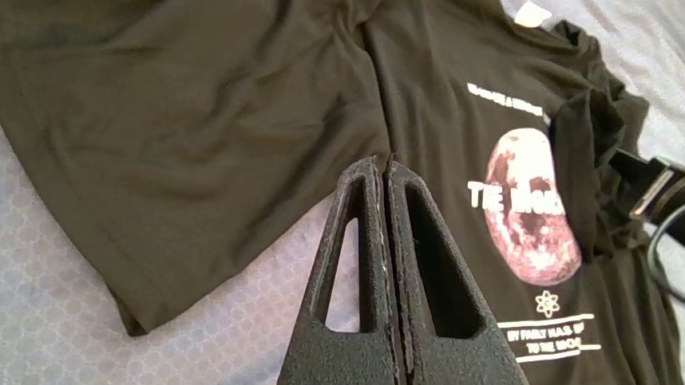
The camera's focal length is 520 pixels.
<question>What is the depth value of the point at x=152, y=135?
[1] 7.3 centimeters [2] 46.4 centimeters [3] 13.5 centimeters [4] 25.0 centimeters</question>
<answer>[4]</answer>
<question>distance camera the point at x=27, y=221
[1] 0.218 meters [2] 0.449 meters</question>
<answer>[1]</answer>
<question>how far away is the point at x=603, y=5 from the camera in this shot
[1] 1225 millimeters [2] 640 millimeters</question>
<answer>[2]</answer>
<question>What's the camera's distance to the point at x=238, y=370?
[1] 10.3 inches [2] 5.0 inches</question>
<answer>[1]</answer>
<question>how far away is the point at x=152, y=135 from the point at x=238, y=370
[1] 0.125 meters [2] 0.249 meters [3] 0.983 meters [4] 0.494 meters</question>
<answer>[1]</answer>
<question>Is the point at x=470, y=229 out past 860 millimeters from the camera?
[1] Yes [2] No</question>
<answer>[2]</answer>
